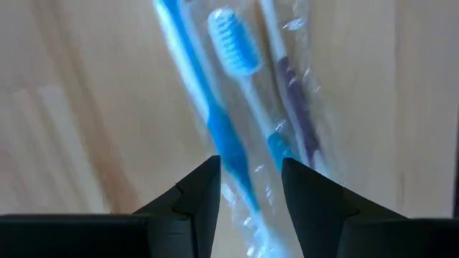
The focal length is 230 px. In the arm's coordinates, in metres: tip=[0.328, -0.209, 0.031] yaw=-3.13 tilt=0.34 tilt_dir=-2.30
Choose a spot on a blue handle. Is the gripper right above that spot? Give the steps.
Blue handle: at (229, 136)
Spot straight below the gripper: (244, 165)
Offset right in the picture ≈ -0.009 m
Offset up in the picture ≈ 0.015 m
Picture right, in the arm's axes = (cos(yaw), sin(yaw)) = (cos(-3.13), sin(-3.13)) = (-1.000, -0.012)
Picture up, in the arm's axes = (-sin(yaw), cos(yaw)) = (0.012, -1.000)
Move = offset right · picture right + offset up · picture up = -0.009 · (-1.000, -0.012) + 0.015 · (0.012, -1.000) = (0.009, -0.015) m
Goal = tip + move = (0.328, -0.209) + (0.009, -0.015) = (0.337, -0.224) m
Distance to move = √(0.009² + (-0.015)²) = 0.017 m
Lined up (within 0.02 m)? 0.017 < 0.02, so yes
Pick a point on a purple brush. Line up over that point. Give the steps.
Purple brush: at (294, 85)
Spot straight below the gripper: (244, 165)
Offset right in the picture ≈ 0.024 m
Offset up in the picture ≈ 0.042 m
Picture right, in the arm's axes = (cos(yaw), sin(yaw)) = (cos(-3.13), sin(-3.13)) = (-1.000, -0.012)
Picture up, in the arm's axes = (-sin(yaw), cos(yaw)) = (0.012, -1.000)
Move = offset right · picture right + offset up · picture up = 0.024 · (-1.000, -0.012) + 0.042 · (0.012, -1.000) = (-0.023, -0.042) m
Goal = tip + move = (0.328, -0.209) + (-0.023, -0.042) = (0.305, -0.251) m
Distance to move = √((-0.023)² + (-0.042)²) = 0.048 m
Lined up before moving (within 0.02 m)? 0.048 ≥ 0.02, so no
